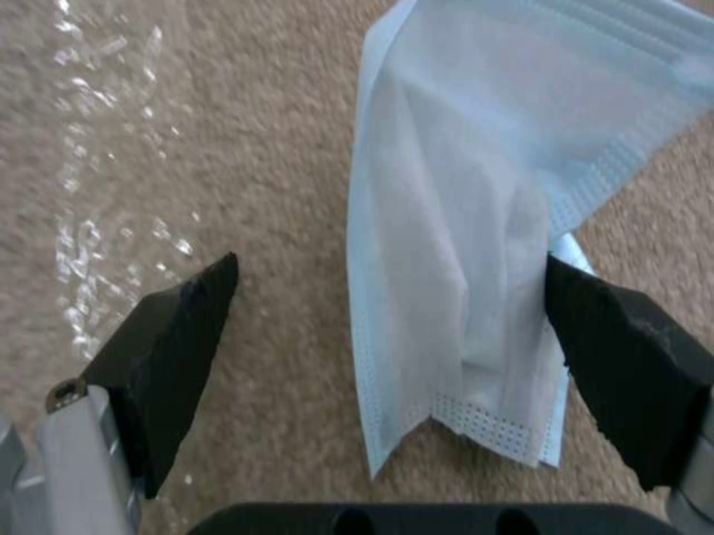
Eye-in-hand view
- Say the depth of the carpet seen at column 260, row 149. No need to be exact.
- Somewhere near 0.13 m.
- Checking: how far is the surface at column 194, row 185 from my camera right now? No need to be exact.
- Approximately 0.12 m.
- i need the depth for the surface at column 645, row 335
No need to be exact.
- 0.08 m, roughly.
- Ranking the surface at column 332, row 179 and the surface at column 206, row 292 by distance from the camera, which comes out farther?
- The surface at column 332, row 179 is further away.
- Camera distance of the surface at column 616, row 247? No need to be exact.
- It's about 0.14 m away.
